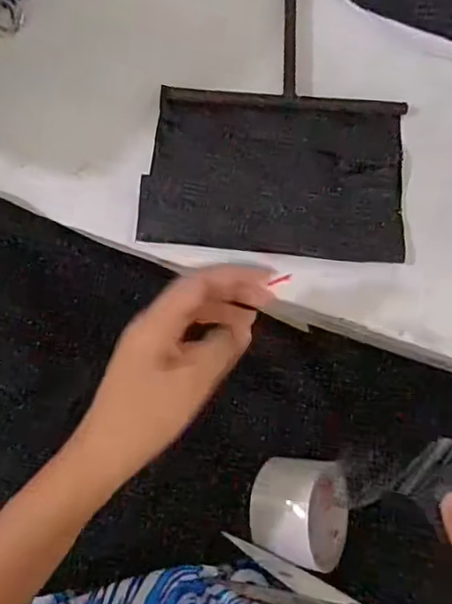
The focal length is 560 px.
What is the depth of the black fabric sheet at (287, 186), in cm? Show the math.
Opposite edges: (142, 177), (402, 195)
Actual size: about 19.7 cm
Size in the image = sqrt((402 - 142)^2 + (195 - 177)^2) = 261 px
Depth = focal length * actual size / size in the image = 560 * 19.7 / 261 = 42.3 cm
